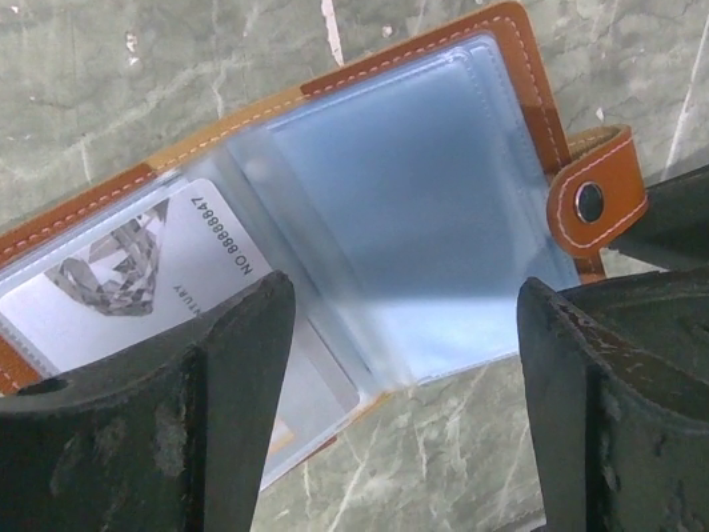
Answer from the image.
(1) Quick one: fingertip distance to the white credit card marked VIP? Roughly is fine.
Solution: Something like 63 mm.
